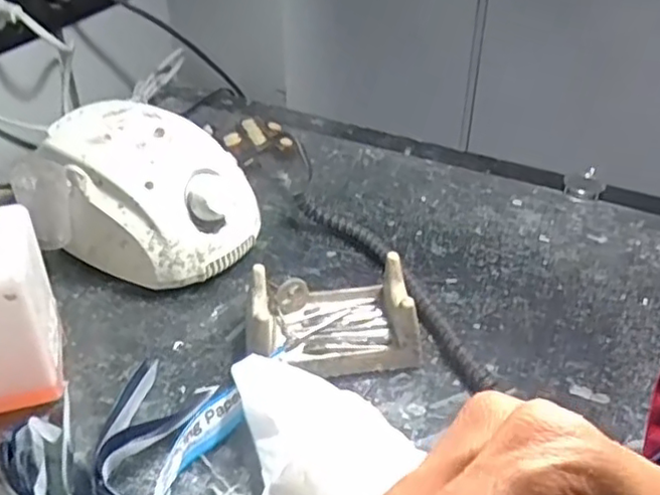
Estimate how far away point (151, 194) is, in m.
0.41
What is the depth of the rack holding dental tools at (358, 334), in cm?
38.8
